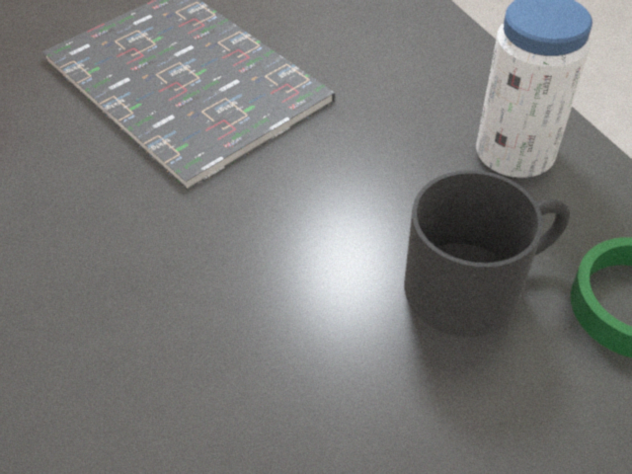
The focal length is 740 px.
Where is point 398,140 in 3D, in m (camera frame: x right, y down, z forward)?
(0.074, -0.086, 0.661)

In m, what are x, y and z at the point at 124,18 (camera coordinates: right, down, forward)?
(-0.200, -0.229, 0.776)

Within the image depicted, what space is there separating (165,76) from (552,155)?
0.365m

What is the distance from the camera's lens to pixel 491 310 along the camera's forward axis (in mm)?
505

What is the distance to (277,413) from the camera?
492mm

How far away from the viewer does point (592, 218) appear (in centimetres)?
59.6

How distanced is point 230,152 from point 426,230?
19.2 centimetres

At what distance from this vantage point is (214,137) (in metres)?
0.652

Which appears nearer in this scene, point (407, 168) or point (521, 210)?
point (521, 210)

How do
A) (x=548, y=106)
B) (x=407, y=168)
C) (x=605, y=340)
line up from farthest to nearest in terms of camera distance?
(x=407, y=168), (x=548, y=106), (x=605, y=340)

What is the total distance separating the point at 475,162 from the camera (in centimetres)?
64.1

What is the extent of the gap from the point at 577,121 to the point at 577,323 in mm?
222

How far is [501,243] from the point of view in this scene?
55.6 centimetres

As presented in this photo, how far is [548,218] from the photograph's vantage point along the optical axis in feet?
1.959

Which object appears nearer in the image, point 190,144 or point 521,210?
point 521,210

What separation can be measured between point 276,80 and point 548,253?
11.82 inches

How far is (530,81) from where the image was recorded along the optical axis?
546 mm

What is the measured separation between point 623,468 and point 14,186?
519 mm

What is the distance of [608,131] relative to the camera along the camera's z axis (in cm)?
202.8

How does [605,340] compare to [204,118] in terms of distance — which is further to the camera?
[204,118]

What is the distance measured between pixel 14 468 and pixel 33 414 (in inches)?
1.49

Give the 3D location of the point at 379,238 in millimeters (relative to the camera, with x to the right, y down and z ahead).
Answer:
(51, 1, 588)

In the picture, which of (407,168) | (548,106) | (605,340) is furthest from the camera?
(407,168)
